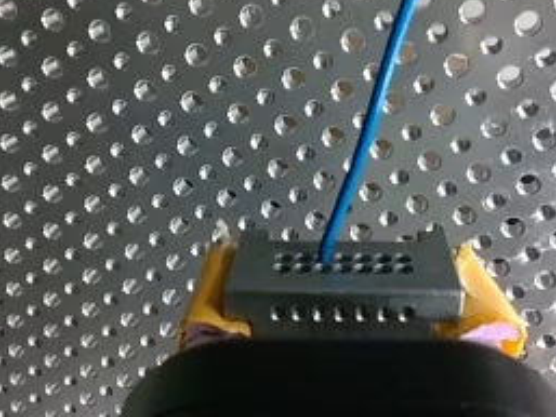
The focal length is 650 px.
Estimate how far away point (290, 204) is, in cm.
28.0
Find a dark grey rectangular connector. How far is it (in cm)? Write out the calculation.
Pixel: (373, 294)
Opposite edges: (228, 284), (459, 286)
Size in the image = sqrt((459 - 228)^2 + (286 - 284)^2) = 231 px
Actual size: about 4.0 cm
Depth = focal length * actual size / size in the image = 650 * 4.0 / 231 = 11.3 cm
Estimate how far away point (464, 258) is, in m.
0.129
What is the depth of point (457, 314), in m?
0.113
